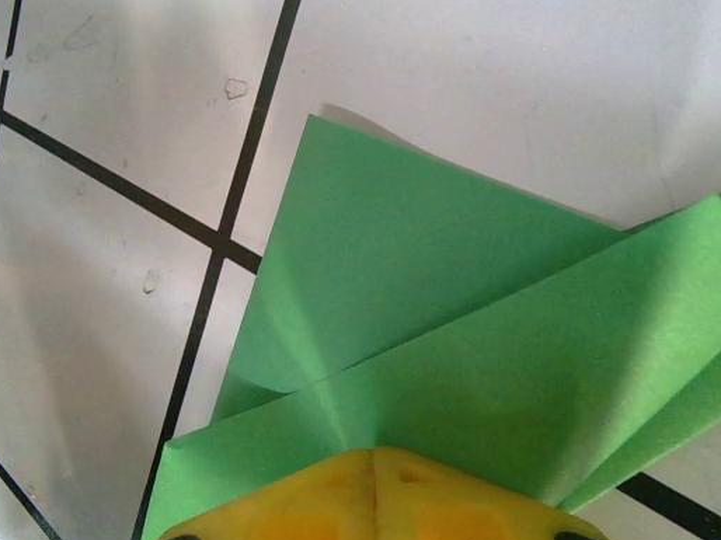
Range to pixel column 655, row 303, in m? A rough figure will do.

Around 0.07 meters

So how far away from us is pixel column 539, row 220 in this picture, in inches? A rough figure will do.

Around 3 inches

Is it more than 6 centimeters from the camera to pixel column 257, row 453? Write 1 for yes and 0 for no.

1

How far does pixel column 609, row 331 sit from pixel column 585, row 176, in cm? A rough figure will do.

Around 2 centimeters

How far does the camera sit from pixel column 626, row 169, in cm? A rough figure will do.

Around 7 centimeters

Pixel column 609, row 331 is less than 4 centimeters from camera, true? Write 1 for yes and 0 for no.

0

